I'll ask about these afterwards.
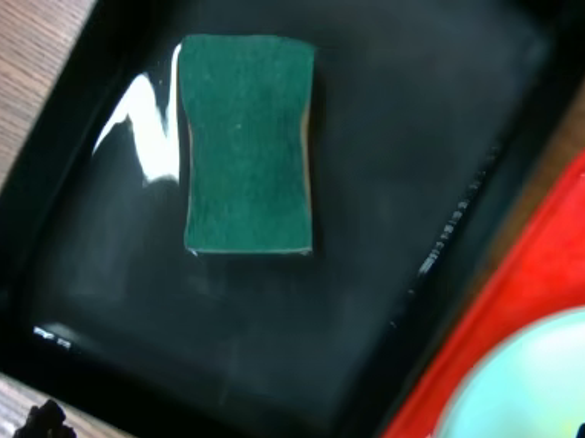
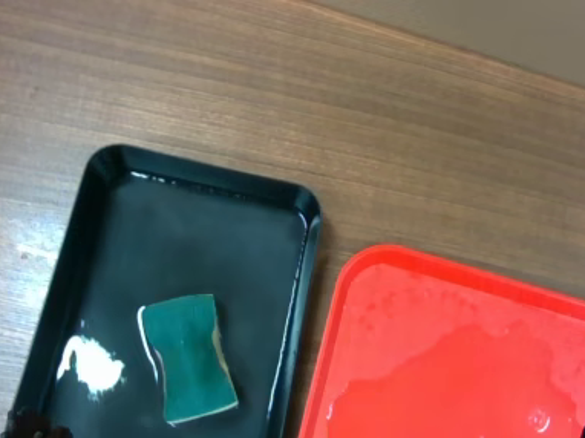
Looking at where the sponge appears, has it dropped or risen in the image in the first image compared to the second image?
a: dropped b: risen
b: risen
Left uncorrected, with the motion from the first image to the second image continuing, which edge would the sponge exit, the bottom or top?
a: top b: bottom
b: bottom
